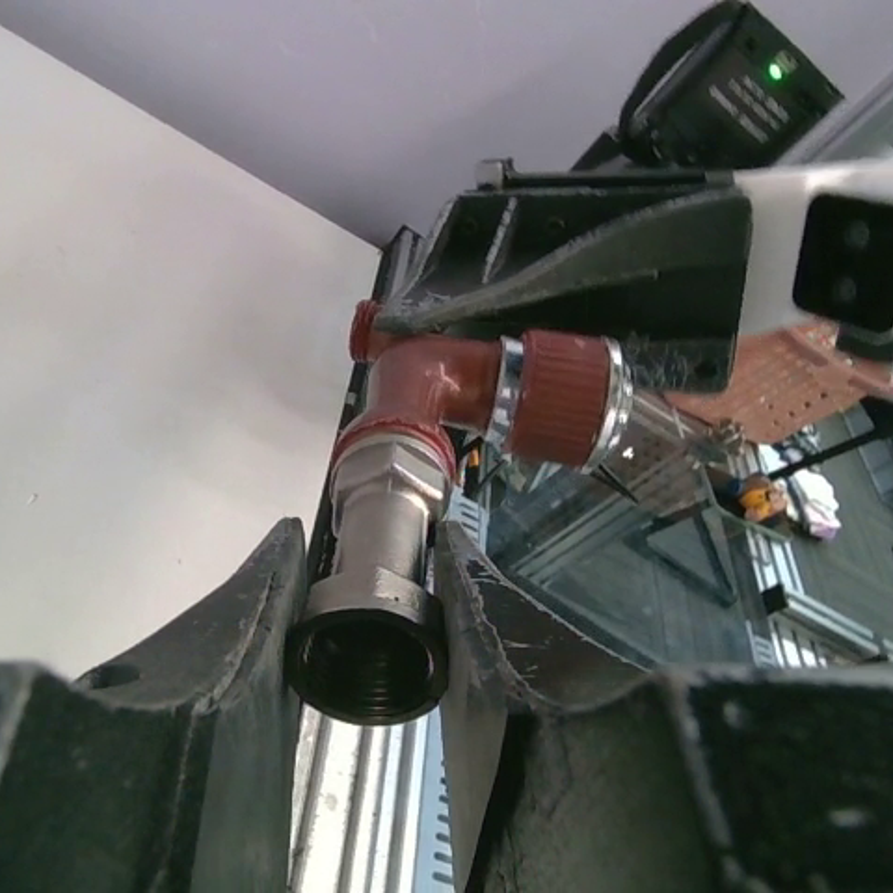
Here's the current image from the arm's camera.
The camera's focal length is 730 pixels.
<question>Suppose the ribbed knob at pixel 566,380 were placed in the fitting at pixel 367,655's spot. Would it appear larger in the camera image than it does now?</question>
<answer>yes</answer>
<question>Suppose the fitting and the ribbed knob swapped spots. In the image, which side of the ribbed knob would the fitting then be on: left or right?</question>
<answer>right</answer>
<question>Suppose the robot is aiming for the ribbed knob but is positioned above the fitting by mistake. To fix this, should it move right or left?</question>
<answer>right</answer>
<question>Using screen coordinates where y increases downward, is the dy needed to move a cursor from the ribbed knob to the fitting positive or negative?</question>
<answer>positive</answer>
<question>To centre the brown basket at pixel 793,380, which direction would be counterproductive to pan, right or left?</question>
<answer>left</answer>
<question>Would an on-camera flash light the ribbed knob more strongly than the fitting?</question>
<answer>no</answer>
